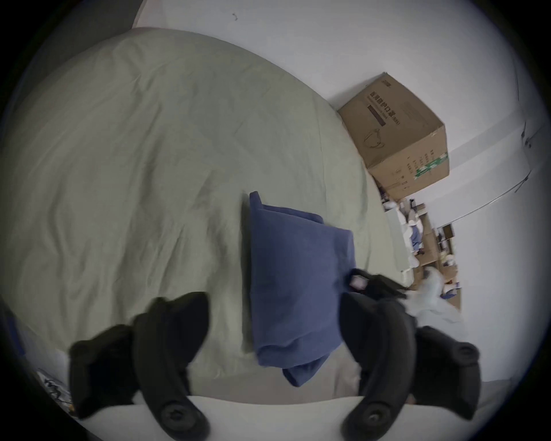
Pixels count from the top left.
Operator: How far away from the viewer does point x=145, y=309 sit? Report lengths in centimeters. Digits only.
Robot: 9.7
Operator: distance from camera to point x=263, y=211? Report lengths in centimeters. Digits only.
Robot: 18.6
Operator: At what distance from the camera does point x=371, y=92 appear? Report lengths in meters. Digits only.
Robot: 0.722
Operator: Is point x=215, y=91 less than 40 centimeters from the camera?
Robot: Yes
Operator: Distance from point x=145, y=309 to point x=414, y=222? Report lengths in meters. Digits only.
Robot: 1.299
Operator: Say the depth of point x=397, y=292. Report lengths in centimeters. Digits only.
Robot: 17.8
